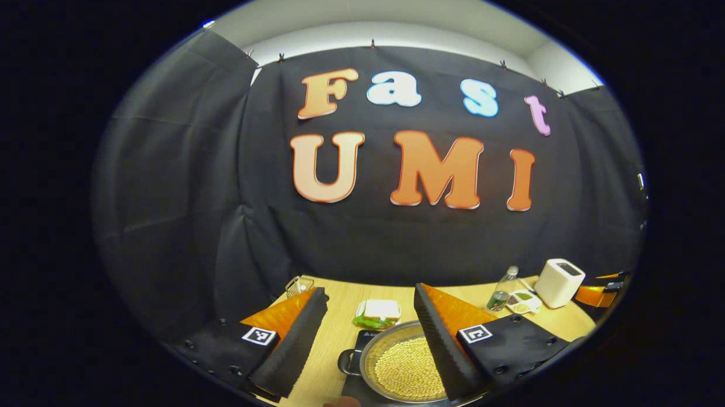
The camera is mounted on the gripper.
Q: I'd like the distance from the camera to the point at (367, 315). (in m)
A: 0.462m from the camera.
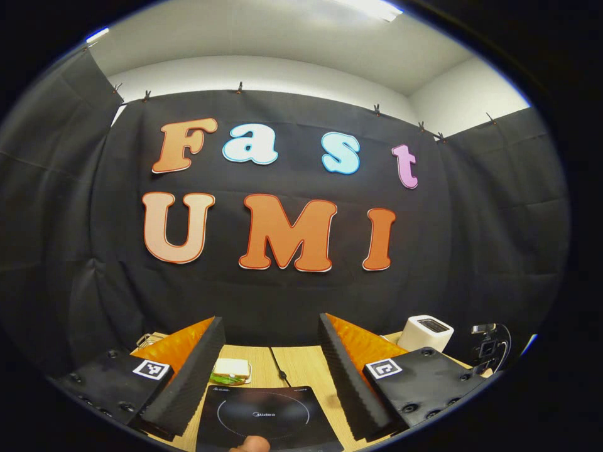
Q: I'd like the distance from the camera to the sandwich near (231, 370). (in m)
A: 0.423m from the camera.
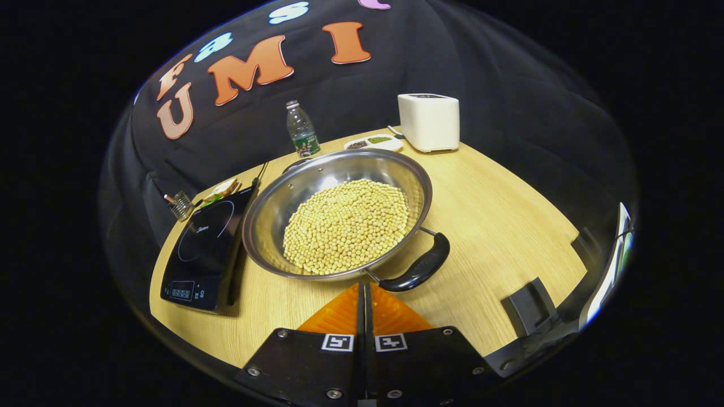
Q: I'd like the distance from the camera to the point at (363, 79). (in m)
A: 0.532m from the camera.
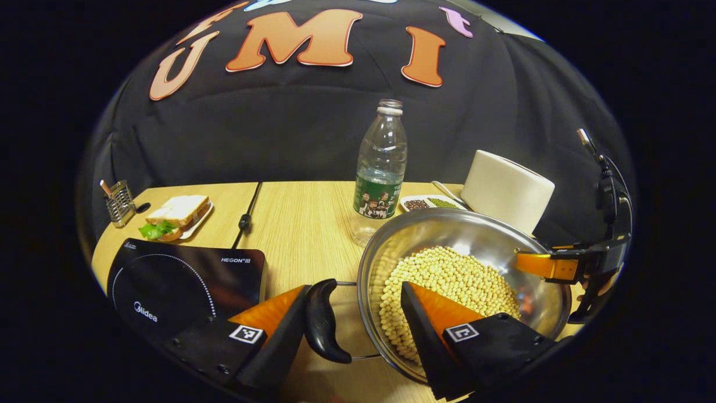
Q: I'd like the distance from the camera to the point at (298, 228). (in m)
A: 0.296m from the camera.
